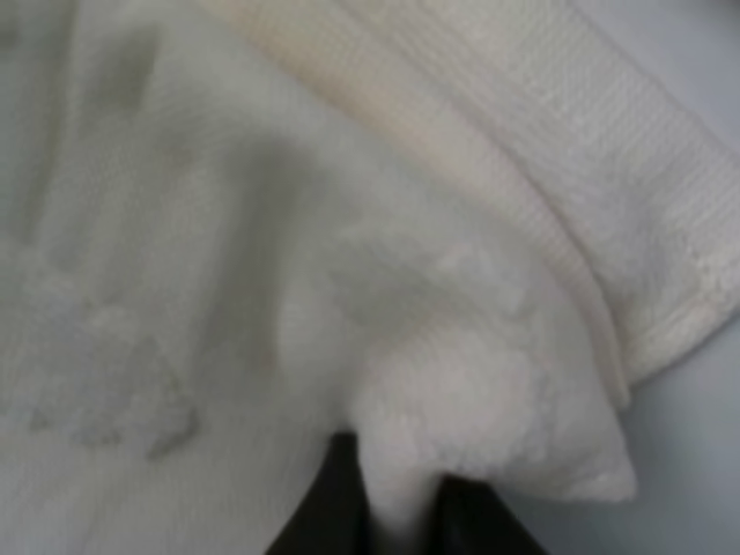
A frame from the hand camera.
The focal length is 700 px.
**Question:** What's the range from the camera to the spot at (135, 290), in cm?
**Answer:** 10.9

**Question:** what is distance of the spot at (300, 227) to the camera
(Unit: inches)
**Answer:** 3.9

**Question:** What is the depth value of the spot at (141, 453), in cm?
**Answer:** 11.4

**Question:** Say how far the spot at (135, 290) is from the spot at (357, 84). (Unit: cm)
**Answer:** 4.6

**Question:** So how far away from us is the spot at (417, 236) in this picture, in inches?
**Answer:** 3.6

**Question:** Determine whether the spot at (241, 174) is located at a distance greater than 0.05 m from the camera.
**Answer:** Yes.

